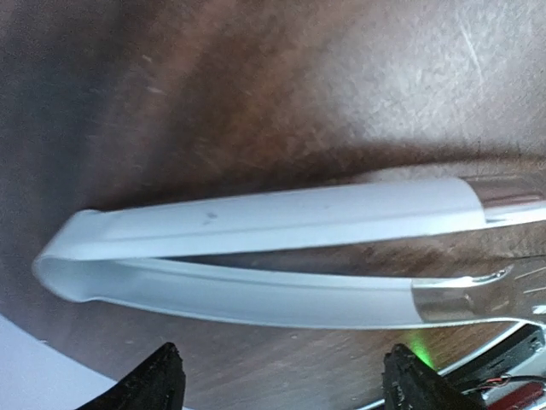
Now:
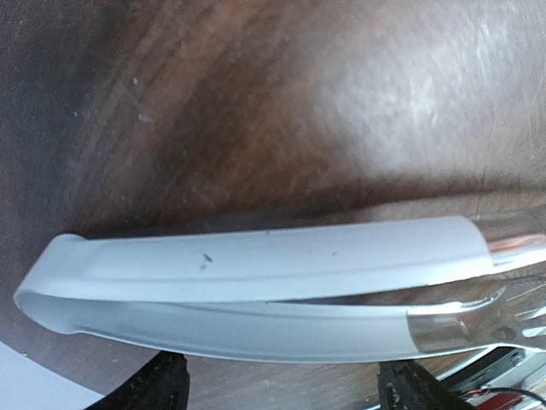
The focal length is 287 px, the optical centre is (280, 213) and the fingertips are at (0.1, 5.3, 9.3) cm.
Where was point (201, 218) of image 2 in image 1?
[208, 183]
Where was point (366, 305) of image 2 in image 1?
[371, 276]
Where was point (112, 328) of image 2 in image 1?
[125, 295]
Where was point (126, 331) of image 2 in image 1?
[139, 298]
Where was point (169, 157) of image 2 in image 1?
[177, 124]
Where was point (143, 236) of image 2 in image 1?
[154, 204]
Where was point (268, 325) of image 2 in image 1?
[275, 292]
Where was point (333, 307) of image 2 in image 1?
[337, 277]
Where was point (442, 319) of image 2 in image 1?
[448, 293]
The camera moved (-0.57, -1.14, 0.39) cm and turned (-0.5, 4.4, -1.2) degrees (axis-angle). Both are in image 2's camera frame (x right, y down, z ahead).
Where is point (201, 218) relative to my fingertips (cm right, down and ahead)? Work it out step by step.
In image 1: (208, 183)
Lens distortion: small
With the camera's turn undone = (208, 183) rotated by (0.5, -4.4, 1.2) degrees = (185, 178)
Shift in y = 178 - 218 = -40 px
Pixels from centre = 178 - 213 = -35 px
Depth = (focal length × move down - pixels from centre × move ahead) / shift = (287 × (-1.14) - (-35) × 0.39) / (-40) = (-327.18 - (-13.65)) / (-40) = -313.53 / (-40) = 7.8 cm
Right of the camera = (x - centre x) × depth / focal length = (201 - 280) × 7.8 / 287 = -2.1 cm
Down from the camera = (y - centre y) × depth / focal length = (218 - 213) × 7.8 / 287 = 0.1 cm
Offset = (right, down, depth) - fingertips = (-2.1, 0.1, 7.8) - (0.1, 5.3, 9.3) = (-2.2, -5.2, -1.5) cm
Between the fingers? no
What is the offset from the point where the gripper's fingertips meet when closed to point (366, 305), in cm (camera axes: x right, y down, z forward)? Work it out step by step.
In image 1: (371, 276)
Lens distortion: too large to triangulate
Estimated depth ≈ 10.2 cm
Right of the camera ≈ 3.3 cm
Down from the camera ≈ 3.5 cm
Offset = (right, down, depth) - fingertips = (3.3, 3.5, 10.2) - (0.1, 5.3, 9.3) = (3.2, -1.8, 0.9) cm
Between the fingers? no
